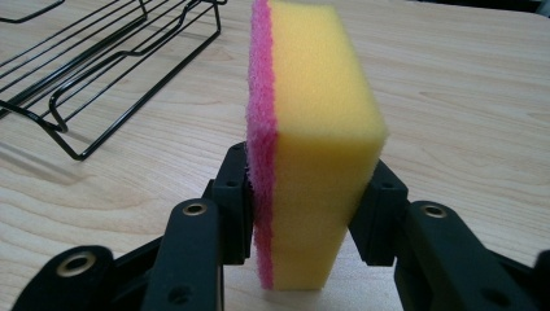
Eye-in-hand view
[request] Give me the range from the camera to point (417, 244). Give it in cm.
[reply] 6.4 cm
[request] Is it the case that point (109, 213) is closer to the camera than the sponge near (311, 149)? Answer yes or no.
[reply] No
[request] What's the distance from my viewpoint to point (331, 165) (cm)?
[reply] 6.8 cm
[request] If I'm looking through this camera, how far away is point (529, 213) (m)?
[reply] 0.163 m
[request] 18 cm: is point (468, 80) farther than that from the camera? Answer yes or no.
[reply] Yes
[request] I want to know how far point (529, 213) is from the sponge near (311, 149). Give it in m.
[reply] 0.175 m
